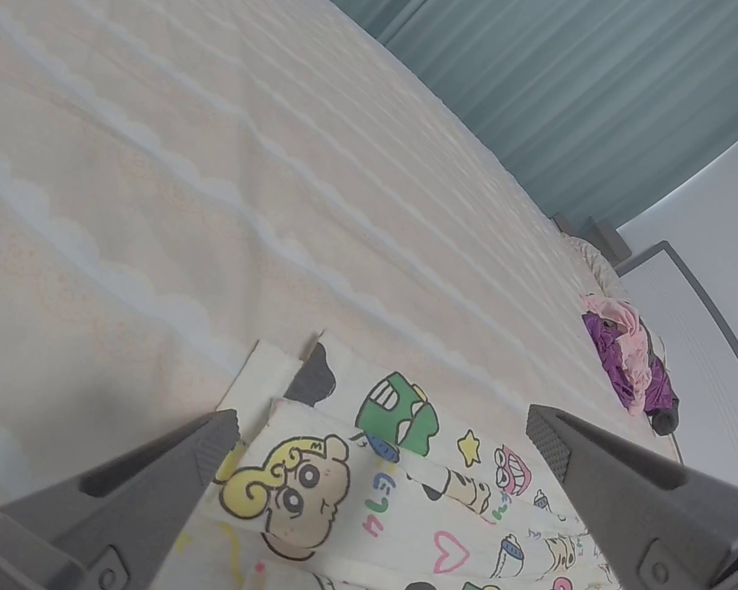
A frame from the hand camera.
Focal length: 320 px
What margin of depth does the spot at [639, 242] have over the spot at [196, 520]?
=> About 56.9 inches.
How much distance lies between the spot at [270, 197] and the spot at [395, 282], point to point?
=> About 4.3 inches.
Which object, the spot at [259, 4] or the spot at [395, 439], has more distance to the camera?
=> The spot at [259, 4].
